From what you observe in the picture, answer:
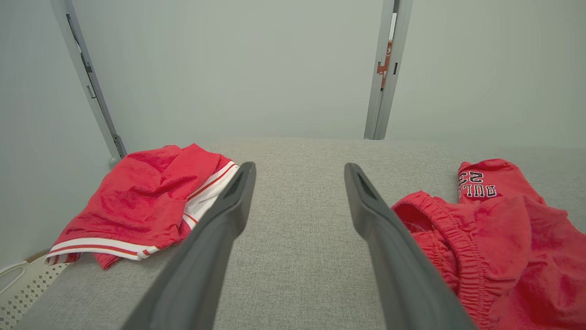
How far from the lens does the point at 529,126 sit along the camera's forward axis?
0.733 meters

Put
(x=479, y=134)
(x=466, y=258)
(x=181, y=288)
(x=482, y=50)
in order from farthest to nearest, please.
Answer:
(x=479, y=134)
(x=482, y=50)
(x=466, y=258)
(x=181, y=288)

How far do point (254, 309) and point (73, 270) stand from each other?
0.211 metres

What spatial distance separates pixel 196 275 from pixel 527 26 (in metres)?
0.984

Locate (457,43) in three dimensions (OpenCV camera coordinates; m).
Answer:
(0.490, -0.338, 0.640)

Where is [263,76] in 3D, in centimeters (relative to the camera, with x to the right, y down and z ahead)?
(-9.5, -26.5, 73.1)

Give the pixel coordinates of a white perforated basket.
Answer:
(18, 284)

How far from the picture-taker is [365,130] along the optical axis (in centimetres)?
79.4

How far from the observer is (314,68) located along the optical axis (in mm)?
708

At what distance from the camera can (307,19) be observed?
0.646 m

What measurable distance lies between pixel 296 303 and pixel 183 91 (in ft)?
2.551

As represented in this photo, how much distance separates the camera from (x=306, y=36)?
668 mm

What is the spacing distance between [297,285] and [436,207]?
0.143 metres

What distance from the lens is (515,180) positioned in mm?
280

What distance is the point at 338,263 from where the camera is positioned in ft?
0.740

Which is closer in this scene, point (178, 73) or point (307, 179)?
point (307, 179)

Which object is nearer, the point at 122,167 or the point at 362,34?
the point at 122,167

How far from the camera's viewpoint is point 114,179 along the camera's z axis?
0.888 ft
